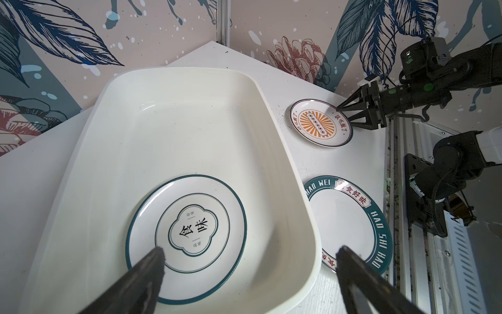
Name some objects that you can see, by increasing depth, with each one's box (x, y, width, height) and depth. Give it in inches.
- white plate: [126, 175, 121, 129], 11.9 in
- white plate: [304, 176, 89, 98], 14.0 in
- white plastic tub: [20, 68, 301, 246], 16.0 in
- white plate: [290, 99, 62, 48], 20.3 in

